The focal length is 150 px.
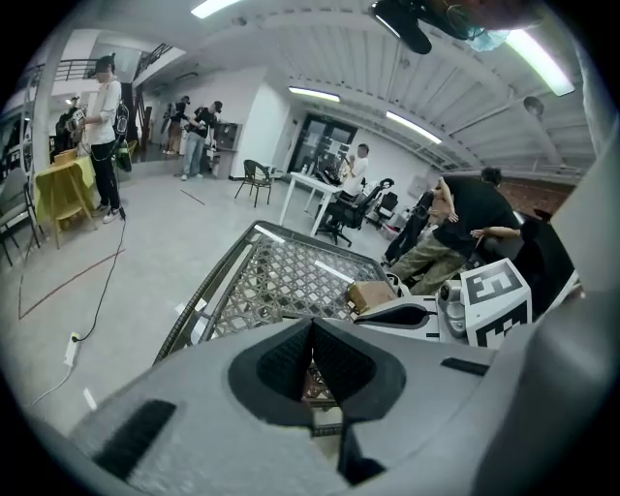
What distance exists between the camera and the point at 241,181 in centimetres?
327.2

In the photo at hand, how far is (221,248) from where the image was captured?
1.28 metres

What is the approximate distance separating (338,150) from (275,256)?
5.12 meters

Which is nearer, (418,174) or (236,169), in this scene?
(236,169)

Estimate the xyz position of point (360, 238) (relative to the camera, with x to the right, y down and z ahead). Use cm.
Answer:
(105.1, -19.4, 296.5)

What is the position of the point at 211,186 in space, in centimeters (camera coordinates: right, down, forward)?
(-192.7, -120.3, 241.5)

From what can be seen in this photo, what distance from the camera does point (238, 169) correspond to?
10.101 ft

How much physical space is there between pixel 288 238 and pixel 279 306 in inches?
12.54

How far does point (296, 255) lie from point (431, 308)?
1.416 ft

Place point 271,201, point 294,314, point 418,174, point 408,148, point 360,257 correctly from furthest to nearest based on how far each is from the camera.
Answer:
1. point 418,174
2. point 408,148
3. point 271,201
4. point 360,257
5. point 294,314

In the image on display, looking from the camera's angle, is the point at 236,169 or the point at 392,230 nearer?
the point at 236,169

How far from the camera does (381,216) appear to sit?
4.11 metres

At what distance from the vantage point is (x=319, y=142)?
4371 millimetres

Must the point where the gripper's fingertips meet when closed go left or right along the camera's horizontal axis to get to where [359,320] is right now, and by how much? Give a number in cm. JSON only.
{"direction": "right", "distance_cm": 5.8}

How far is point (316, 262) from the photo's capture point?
536 mm

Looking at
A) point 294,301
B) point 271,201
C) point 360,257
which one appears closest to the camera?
point 294,301

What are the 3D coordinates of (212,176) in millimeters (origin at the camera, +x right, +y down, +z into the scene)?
(-2314, -1689, 2883)

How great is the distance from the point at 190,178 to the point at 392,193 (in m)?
5.35

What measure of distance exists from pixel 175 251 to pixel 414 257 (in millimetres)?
2206

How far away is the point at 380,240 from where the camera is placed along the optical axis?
11.234 feet

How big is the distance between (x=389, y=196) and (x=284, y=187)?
3.22 metres

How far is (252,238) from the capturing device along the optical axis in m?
0.49

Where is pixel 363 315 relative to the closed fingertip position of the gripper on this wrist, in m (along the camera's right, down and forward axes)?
(0.064, 0.038, 0.072)

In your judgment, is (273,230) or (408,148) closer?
(273,230)

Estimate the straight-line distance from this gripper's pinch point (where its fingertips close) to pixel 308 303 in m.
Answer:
0.27

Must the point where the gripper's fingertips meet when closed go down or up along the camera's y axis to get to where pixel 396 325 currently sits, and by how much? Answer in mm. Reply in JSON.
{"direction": "down", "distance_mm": 35}

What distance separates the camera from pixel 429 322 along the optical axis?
0.410 ft
